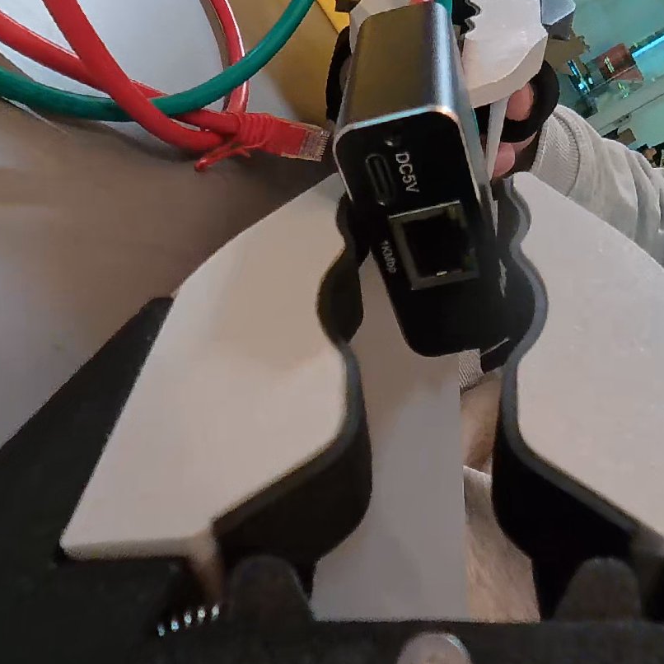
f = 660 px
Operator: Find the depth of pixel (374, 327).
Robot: Roughly 10.4 inches
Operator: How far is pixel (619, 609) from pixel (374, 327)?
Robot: Roughly 8.2 inches
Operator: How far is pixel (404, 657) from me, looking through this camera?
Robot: Roughly 2.2 inches
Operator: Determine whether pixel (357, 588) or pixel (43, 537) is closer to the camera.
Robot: Pixel (43, 537)
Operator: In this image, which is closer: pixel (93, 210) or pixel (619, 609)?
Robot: Pixel (619, 609)
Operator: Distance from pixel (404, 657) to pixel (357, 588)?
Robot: Roughly 5.6 inches
